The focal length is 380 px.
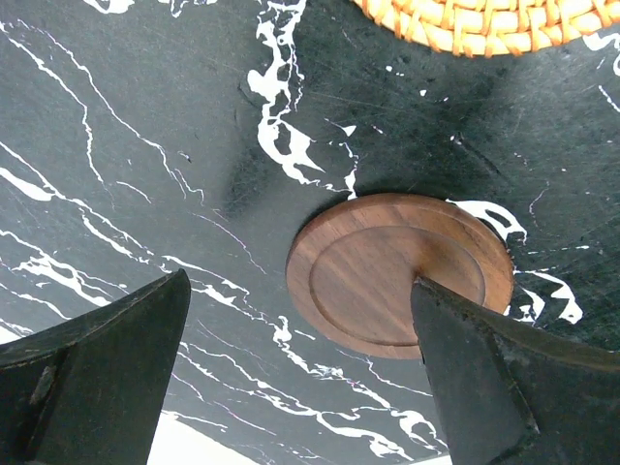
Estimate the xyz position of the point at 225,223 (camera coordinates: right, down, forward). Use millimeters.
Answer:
(-32, -5, 159)

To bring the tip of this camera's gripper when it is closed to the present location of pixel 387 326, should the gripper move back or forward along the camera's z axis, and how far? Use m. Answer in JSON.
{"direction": "forward", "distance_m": 0.021}

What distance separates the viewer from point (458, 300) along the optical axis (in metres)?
0.111

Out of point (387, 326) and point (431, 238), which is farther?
point (387, 326)

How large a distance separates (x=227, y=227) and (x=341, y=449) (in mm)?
202

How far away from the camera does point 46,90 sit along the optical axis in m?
0.137

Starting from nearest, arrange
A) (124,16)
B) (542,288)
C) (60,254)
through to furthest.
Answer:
(124,16), (542,288), (60,254)

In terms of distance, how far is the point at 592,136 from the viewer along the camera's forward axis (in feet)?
0.360

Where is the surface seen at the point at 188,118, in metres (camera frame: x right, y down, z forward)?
(-0.040, -0.041, 0.133)

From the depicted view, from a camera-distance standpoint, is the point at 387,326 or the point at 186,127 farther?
the point at 387,326

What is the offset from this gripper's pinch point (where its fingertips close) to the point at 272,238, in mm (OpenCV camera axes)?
(-11, -17, 10)

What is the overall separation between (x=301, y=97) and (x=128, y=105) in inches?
2.49

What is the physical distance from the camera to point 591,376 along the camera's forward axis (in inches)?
2.18

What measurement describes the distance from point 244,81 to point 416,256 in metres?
0.086

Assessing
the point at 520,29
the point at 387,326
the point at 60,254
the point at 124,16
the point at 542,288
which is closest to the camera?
the point at 520,29

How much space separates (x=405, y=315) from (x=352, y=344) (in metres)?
0.032

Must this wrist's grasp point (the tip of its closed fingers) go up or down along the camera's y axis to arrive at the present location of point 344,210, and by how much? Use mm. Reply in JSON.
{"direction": "up", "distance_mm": 27}

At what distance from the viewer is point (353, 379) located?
0.212m

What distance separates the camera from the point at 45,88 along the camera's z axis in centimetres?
13.6

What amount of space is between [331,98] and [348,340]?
0.367 ft

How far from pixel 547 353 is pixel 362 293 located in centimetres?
9.0

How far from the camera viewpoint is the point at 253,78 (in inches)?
4.70

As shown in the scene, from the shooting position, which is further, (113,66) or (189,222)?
(189,222)

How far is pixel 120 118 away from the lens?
0.452 feet

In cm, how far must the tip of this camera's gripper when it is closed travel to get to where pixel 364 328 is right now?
4.6

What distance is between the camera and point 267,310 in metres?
0.189

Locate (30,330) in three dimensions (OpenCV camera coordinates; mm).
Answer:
(-183, 65, 252)
